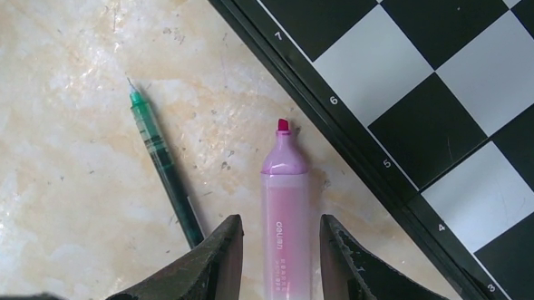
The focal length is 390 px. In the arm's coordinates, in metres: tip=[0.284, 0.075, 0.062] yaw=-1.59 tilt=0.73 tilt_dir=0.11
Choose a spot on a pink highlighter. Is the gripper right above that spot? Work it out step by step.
Pink highlighter: at (285, 169)
Where the gripper would land: (292, 198)
Gap right in the picture ≈ -0.003 m
Gap up in the picture ≈ 0.014 m
Picture right, in the arm's axes = (cos(yaw), sin(yaw)) = (cos(-1.59), sin(-1.59)) = (-0.019, -1.000)
Picture up, in the arm's axes = (-sin(yaw), cos(yaw)) = (1.000, -0.019)
Move = gap right × picture right + gap up × picture up = -0.003 × (-0.019, -1.000) + 0.014 × (1.000, -0.019) = (0.014, 0.003) m
Target = tip + move = (0.284, 0.075) + (0.014, 0.003) = (0.298, 0.078) m
Distance to move = √(0.014² + 0.003²) = 0.014 m
Lined up (within 0.02 m)? 0.014 < 0.02, so yes
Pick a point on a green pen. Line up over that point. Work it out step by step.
Green pen: at (140, 110)
Where the gripper would land: (292, 198)
Gap right in the picture ≈ -0.076 m
Gap up in the picture ≈ 0.041 m
Picture right, in the arm's axes = (cos(yaw), sin(yaw)) = (cos(-1.59), sin(-1.59)) = (-0.019, -1.000)
Picture up, in the arm's axes = (-sin(yaw), cos(yaw)) = (1.000, -0.019)
Move = gap right × picture right + gap up × picture up = -0.076 × (-0.019, -1.000) + 0.041 × (1.000, -0.019) = (0.042, 0.075) m
Target = tip + move = (0.284, 0.075) + (0.042, 0.075) = (0.326, 0.150) m
Distance to move = √(0.042² + 0.075²) = 0.086 m
Already lined up (within 0.02 m)? 0.086 ≥ 0.02, so no
